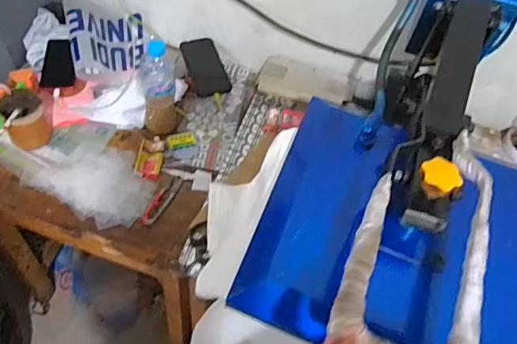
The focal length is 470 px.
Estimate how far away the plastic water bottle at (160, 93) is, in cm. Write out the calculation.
Edges: (153, 38), (164, 135)
Physical size parallel to the image plane: about 19.0 cm
Size in pixels = sqrt((164 - 153)^2 + (135 - 38)^2) = 98 px
Distance from the camera = focal length * physical size / size in pixels = 470 * 19.0 / 98 = 91.1 cm
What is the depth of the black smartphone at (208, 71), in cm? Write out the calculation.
Edges: (195, 39), (214, 94)
Physical size parallel to the image plane: about 13.1 cm
Size in pixels = sqrt((214 - 195)^2 + (94 - 39)^2) = 58 px
Distance from the camera = focal length * physical size / size in pixels = 470 * 13.1 / 58 = 106.2 cm
